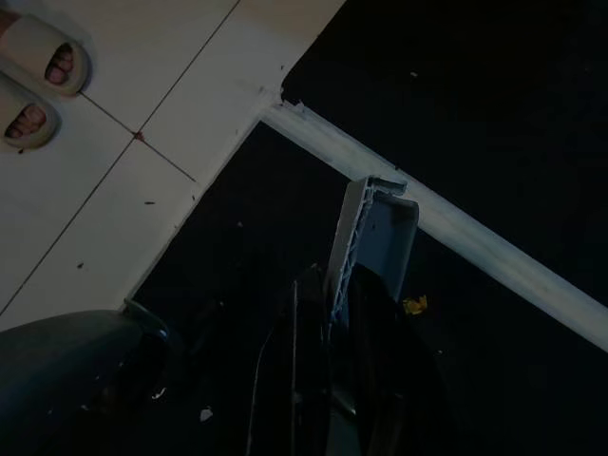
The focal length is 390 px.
The front-to-back separation from the scrap at 414,306 back to the spot at pixel 60,126 is 4.9 inches.
Along the camera's viewing axis, the spot at pixel 577,220 is 25.7 inches out.
In this image, the depth of the spot at pixel 147,142 is roughly 30.2 inches.
In this image, the depth of the spot at pixel 451,139 is roughly 27.0 inches.
Taking depth into account, the scrap at 414,306 and the spot at pixel 587,106 are 18.6 inches apart.
Relative to the camera, the spot at pixel 249,90 sits at a depth of 29.4 inches.
Relative to the camera, the spot at pixel 587,106 sits at a depth of 26.5 inches.
